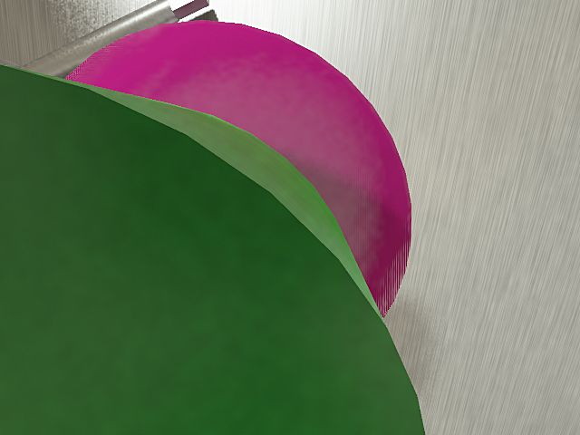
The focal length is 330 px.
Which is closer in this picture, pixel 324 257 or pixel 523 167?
pixel 324 257

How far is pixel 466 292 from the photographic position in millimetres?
121

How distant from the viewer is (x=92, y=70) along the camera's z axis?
0.03 metres

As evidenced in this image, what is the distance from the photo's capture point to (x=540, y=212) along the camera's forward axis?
11.3 cm

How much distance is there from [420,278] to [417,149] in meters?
0.05

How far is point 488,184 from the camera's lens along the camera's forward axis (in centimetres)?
11.1

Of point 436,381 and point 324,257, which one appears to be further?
point 436,381

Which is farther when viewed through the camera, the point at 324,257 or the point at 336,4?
the point at 336,4

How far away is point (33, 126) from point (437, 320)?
0.14 m

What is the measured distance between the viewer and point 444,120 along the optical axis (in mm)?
107

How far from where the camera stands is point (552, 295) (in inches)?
4.76

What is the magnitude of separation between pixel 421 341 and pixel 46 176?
13.9cm

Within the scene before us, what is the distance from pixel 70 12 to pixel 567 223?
175 millimetres

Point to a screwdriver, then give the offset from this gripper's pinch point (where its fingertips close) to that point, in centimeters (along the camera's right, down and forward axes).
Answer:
(109, 33), offset (-4.0, -11.6, -2.2)

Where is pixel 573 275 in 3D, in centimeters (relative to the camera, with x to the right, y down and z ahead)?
(10.1, 2.1, 11.9)

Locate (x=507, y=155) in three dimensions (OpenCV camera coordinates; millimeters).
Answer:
(71, -20, 109)

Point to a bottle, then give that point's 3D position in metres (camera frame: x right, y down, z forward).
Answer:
(199, 243), at (-0.002, 0.001, 0.009)

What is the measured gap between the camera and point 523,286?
0.12 metres

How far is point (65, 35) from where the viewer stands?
0.10 metres
